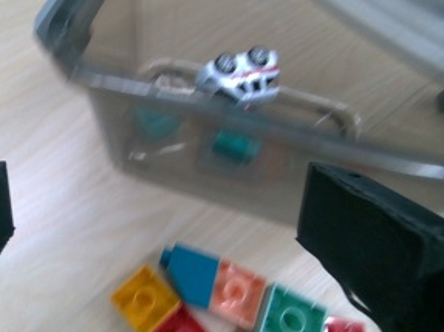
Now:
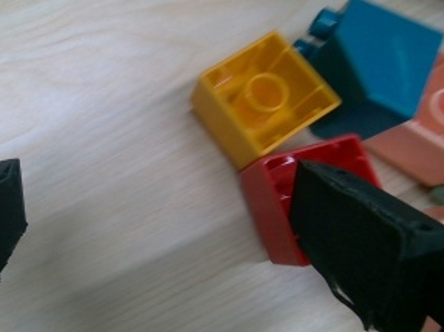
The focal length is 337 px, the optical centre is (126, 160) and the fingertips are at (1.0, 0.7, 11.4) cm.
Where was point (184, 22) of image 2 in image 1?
[103, 245]
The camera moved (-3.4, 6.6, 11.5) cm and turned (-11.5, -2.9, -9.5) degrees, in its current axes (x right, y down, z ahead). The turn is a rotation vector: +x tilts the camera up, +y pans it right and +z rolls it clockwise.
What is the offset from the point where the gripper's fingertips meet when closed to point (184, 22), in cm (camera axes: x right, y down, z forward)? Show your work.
In image 1: (103, 245)
Lens distortion: small
Without the rotation = (103, 245) rotated by (11.5, 2.9, 9.5) degrees = (113, 172)
Disparity in y = 172 - 22 = 150 px
Pixels from centre = 172 - 160 = 12 px
Depth = (focal length × move down - pixels from centre × move ahead) / disparity = (337 × 6.6 - 12 × 11.5) / 150 = (2224.2 - 138) / 150 = 2086.2 / 150 = 13.9 cm
Right of the camera = (x - centre x) × depth / focal length = (184 - 126) × 13.9 / 337 = 2.4 cm
Down from the camera = (y - centre y) × depth / focal length = (22 - 160) × 13.9 / 337 = -5.7 cm
Offset = (right, down, depth) - fingertips = (2.4, -5.7, 13.9) - (1.0, 0.7, 11.4) = (1.4, -6.4, 2.5) cm
Would the fingertips close on that exact spot? no
